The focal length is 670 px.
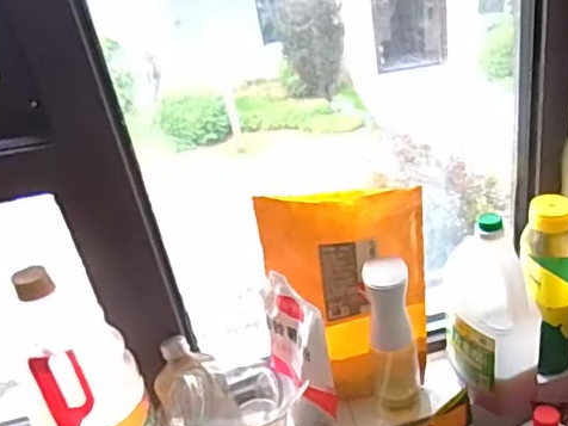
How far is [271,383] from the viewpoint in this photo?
82.6cm

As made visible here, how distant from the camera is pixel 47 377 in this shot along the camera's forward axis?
706 millimetres

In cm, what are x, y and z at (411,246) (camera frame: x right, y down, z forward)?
(15.5, 4.0, 79.1)

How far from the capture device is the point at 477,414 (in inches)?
32.32

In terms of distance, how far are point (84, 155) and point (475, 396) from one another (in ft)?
1.72

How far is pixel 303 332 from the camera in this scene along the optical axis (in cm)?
73.4

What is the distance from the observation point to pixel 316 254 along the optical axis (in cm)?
77.8

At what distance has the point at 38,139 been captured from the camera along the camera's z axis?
0.72 m

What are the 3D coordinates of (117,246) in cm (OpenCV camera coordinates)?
(-16.6, 3.8, 76.0)

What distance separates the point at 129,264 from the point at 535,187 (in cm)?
48.3

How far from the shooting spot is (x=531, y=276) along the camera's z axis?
77.6cm

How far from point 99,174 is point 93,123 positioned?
0.05 meters

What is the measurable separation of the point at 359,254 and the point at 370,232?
29 millimetres

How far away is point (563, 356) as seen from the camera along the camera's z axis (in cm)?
82.7

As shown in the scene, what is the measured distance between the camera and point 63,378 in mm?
717

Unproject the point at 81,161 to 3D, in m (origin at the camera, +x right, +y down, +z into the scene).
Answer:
(-0.189, -0.047, 0.724)
